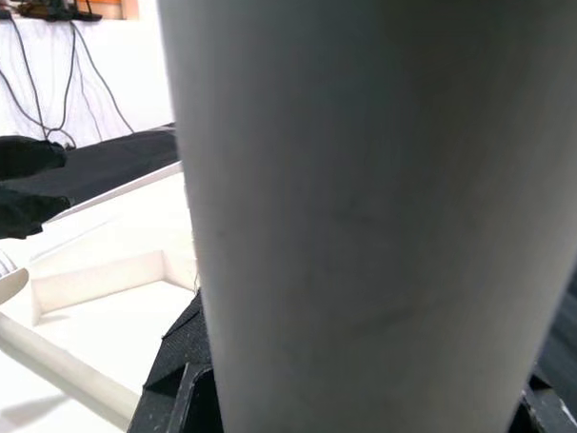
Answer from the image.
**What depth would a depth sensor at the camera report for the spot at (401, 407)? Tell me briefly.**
The spot at (401, 407) sits about 6 cm away.

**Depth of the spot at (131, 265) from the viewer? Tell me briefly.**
I'd say 34 cm.

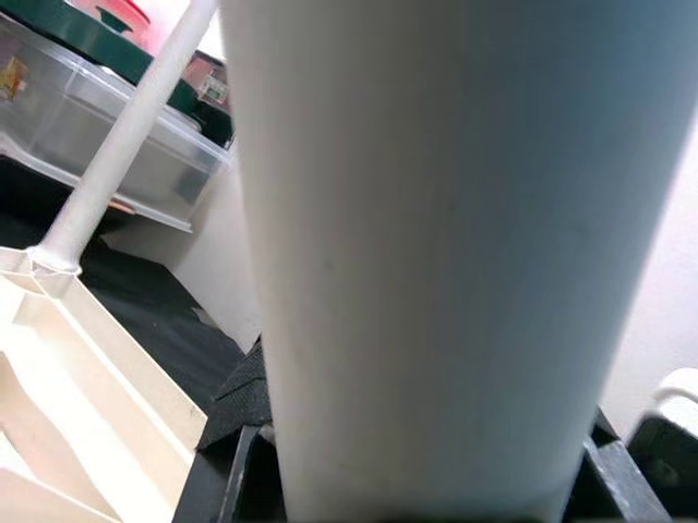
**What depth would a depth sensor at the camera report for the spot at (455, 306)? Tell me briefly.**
The spot at (455, 306) sits about 4 cm away.

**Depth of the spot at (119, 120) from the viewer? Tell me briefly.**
I'd say 45 cm.

